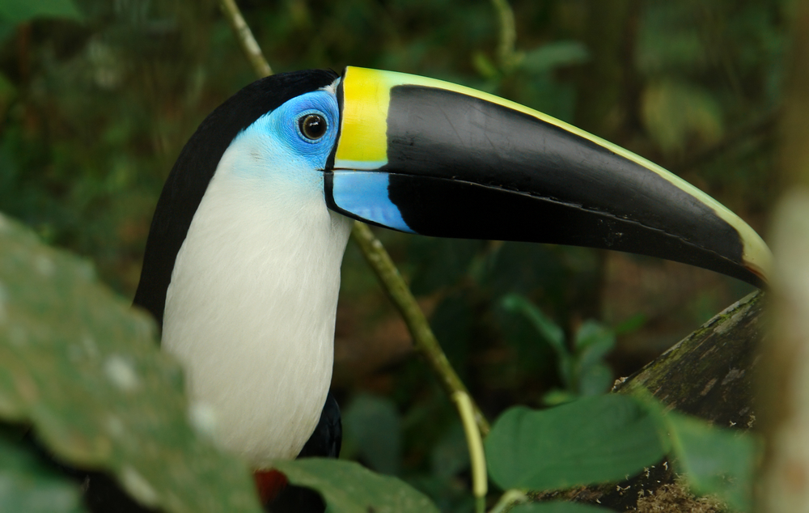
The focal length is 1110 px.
Seen from the camera, the point at (65, 331) lies at a depth of 360 millimetres.
From the lens, the green leaf at (571, 443) is about 420 millimetres away.
The z-distance from the camera to the point at (0, 249) is 365 millimetres.
Along the camera's viewing axis, the point at (78, 360) is 357 millimetres out.
